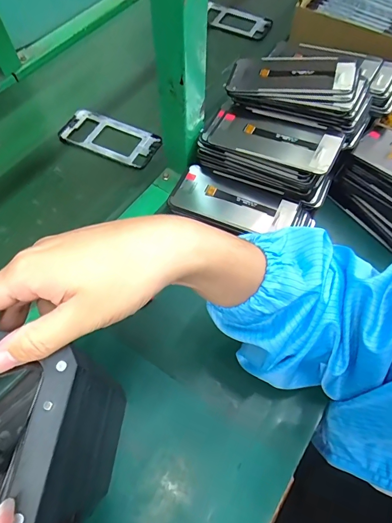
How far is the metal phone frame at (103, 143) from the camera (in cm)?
57.3
